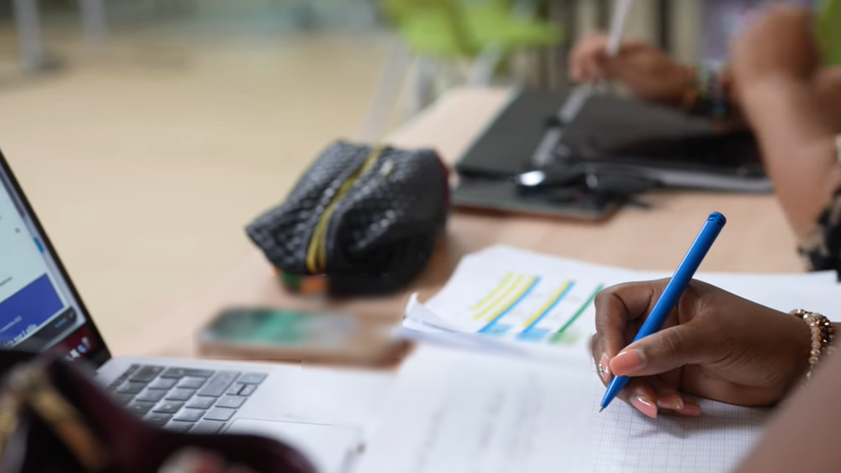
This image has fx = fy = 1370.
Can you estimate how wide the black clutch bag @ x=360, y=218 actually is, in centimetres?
The black clutch bag @ x=360, y=218: about 16.7 cm.
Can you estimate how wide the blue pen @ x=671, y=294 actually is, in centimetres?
The blue pen @ x=671, y=294: about 1.1 cm.
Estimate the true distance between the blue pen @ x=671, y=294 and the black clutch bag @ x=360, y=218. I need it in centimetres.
It's about 39.1 cm.
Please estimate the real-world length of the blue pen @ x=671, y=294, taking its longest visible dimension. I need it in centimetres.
Around 14.3 cm, longest side.
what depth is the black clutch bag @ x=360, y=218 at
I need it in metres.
Depth: 1.166 m.
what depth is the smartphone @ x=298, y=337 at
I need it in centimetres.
It's 88.2 cm away.
